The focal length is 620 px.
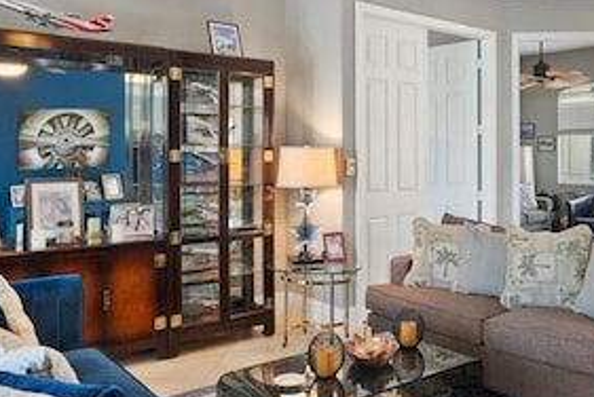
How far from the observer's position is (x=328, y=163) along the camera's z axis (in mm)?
4298

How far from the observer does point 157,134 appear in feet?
13.4

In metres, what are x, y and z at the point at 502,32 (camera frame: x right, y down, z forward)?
(1.92, -1.55, 5.56)

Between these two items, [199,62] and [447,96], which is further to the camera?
[447,96]

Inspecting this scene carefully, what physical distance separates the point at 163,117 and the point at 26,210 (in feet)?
3.13

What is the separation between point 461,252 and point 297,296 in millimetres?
1747

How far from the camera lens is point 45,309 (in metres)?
2.89

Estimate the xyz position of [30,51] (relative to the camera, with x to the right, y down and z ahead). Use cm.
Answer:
(-149, -85, 365)

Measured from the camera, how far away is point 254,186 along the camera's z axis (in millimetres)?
4518

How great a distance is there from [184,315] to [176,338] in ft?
0.54

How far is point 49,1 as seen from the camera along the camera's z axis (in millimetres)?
3972

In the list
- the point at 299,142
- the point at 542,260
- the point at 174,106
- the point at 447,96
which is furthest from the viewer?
the point at 447,96

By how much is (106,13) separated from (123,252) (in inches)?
62.3

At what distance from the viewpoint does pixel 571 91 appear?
8227mm

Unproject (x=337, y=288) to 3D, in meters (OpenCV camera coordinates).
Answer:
(0.32, 0.66, 4.72)

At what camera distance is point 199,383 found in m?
3.70

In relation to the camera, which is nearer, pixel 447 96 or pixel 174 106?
pixel 174 106

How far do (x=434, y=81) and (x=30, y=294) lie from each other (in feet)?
14.1

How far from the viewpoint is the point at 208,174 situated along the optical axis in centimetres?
427

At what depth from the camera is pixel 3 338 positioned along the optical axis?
7.05 feet

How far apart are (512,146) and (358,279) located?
78.4 inches

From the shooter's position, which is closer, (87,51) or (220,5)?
(87,51)

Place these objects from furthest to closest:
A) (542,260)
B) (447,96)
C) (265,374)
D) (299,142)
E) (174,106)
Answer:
(447,96) → (299,142) → (174,106) → (542,260) → (265,374)
